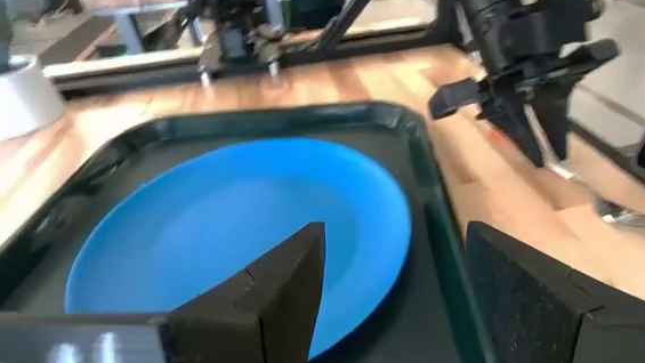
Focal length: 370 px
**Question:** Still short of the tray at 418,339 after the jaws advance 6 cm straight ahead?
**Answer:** yes

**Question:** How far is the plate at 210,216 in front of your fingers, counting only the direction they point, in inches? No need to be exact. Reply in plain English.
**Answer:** Looking down the gripper's axis, the fingertips are behind the plate at 210,216 by 8 in.

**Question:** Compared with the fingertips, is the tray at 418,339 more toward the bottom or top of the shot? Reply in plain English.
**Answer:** The tray at 418,339 is closer to the bottom edge than the fingertips.

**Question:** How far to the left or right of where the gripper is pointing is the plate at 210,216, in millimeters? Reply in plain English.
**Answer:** Measured sideways from the fingers, the position of the plate at 210,216 is 148 mm left.

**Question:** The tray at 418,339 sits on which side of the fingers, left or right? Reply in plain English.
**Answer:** Relative to the gripper, the tray at 418,339 is on the right.

